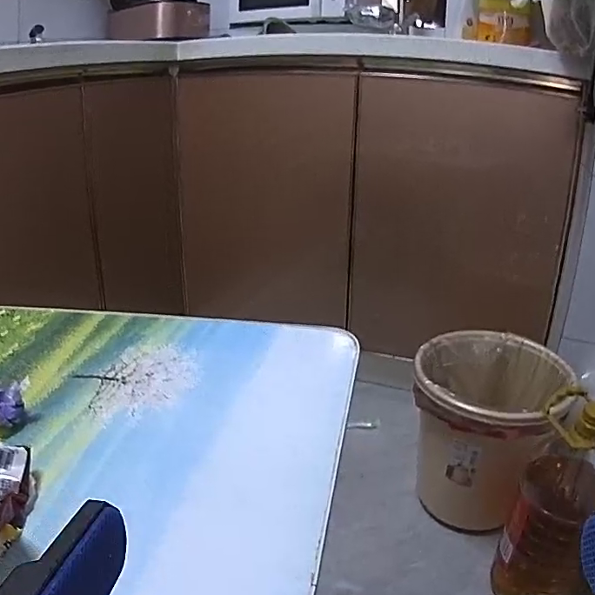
Give me a length estimate for the beige bin.
(a) 24 cm
(b) 16 cm
(c) 36 cm
(c) 36 cm
I'm wondering whether the beige bin is less wide than 10 cm.
(a) No
(b) Yes
(a) No
I'd like the distance from the camera to the beige bin.
(a) 42 cm
(b) 76 cm
(b) 76 cm
From the oil bottle seen at column 551, row 517, how far is the beige bin seen at column 481, row 430?
(a) 17 cm
(b) 30 cm
(a) 17 cm
Give me the range from the camera to the oil bottle.
(a) 41 cm
(b) 104 cm
(c) 25 cm
(d) 65 cm
(d) 65 cm
